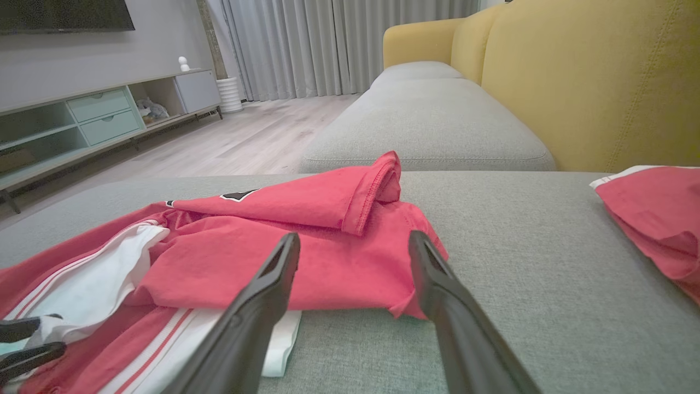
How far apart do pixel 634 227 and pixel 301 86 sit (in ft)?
12.631

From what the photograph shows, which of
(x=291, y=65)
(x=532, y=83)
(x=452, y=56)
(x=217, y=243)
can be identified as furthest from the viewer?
(x=291, y=65)

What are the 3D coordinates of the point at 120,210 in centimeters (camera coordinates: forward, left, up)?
(36.5, 31.9, 1.2)

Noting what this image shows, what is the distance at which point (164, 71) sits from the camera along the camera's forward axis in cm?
248.3

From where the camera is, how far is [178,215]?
268 millimetres

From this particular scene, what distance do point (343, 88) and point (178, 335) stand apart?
3690mm

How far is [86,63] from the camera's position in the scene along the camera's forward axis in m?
1.842

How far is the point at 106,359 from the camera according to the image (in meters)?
0.158

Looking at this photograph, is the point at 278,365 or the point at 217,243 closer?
the point at 278,365

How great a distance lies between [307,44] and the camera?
324.9 cm

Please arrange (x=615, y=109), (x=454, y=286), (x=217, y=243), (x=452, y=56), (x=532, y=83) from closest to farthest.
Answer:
(x=454, y=286), (x=217, y=243), (x=615, y=109), (x=532, y=83), (x=452, y=56)

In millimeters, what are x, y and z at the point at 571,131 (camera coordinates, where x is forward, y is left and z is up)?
(534, -450, 178)

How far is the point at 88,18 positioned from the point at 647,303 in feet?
9.734

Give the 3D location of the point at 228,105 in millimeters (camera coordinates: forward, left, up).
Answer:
(3019, 1372, 1280)

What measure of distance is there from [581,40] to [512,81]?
39.7 cm

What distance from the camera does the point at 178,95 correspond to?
7.555 feet

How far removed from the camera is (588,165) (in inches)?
19.51

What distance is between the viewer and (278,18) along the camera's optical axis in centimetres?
315.8

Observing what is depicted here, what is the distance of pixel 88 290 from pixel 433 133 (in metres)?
0.593

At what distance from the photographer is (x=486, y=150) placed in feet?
1.701

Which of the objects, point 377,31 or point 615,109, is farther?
point 377,31

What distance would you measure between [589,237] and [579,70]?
0.488 metres

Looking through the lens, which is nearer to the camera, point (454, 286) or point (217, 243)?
point (454, 286)
